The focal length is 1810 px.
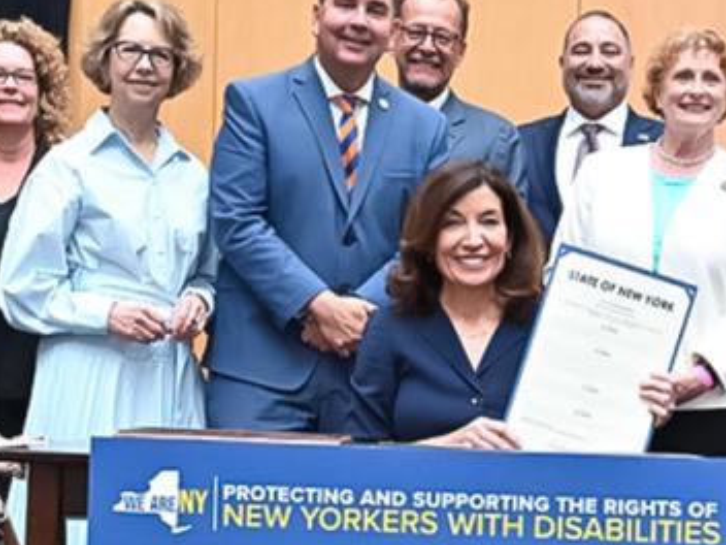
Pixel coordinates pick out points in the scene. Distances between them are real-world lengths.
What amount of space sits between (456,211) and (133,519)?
3.20 feet

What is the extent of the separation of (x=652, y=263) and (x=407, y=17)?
125 cm

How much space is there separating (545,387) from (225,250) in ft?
3.42

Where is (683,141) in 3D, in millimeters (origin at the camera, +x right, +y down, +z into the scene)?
(704, -288, 3960)

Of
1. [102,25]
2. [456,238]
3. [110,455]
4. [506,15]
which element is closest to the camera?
[110,455]

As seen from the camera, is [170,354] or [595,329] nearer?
[595,329]

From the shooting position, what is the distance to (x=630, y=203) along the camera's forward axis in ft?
12.7

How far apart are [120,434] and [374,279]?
102 centimetres

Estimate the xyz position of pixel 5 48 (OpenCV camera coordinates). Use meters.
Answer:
(-0.90, -0.56, 4.62)

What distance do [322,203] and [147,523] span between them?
1.18 m

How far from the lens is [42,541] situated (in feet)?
10.2

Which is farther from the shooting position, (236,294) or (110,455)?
(236,294)

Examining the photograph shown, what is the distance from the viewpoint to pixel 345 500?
2964 millimetres

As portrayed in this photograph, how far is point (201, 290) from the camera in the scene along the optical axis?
410cm

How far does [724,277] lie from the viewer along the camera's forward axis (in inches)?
150

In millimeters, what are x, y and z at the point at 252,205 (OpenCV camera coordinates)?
(-241, -146, 3973)

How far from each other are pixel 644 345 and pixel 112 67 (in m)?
1.60

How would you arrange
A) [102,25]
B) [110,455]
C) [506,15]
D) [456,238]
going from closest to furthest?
[110,455]
[456,238]
[102,25]
[506,15]

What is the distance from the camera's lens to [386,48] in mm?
4175

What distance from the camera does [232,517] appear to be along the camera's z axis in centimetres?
298

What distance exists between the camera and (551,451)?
119 inches

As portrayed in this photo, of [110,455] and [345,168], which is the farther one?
[345,168]

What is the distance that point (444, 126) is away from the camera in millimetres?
4155
